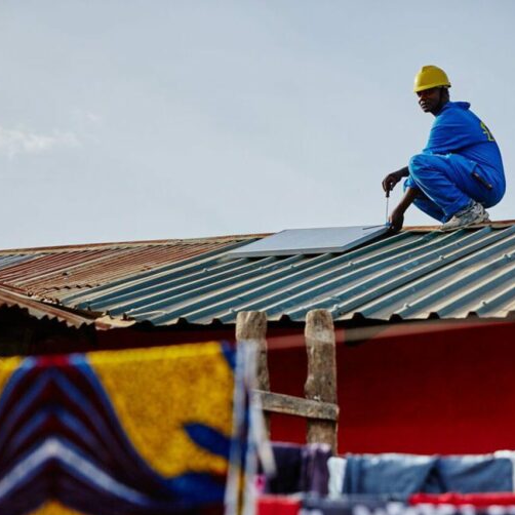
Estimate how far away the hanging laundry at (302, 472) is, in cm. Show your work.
Edge pixels: (266, 478), (329, 478)
Real size ≈ 25.8 cm
Size in the image = 329 - 266 = 63 px
Focal length ≈ 1010 px
Distance from the camera = focal length * real size / size in the image = 1010 * 25.8 / 63 = 413.6 cm
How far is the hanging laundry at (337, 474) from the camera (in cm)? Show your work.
Edge pixels: (337, 456), (337, 497)
Real size ≈ 16.7 cm
Size in the image = 497 - 456 = 41 px
Distance from the camera = focal length * real size / size in the image = 1010 * 16.7 / 41 = 411.4 cm
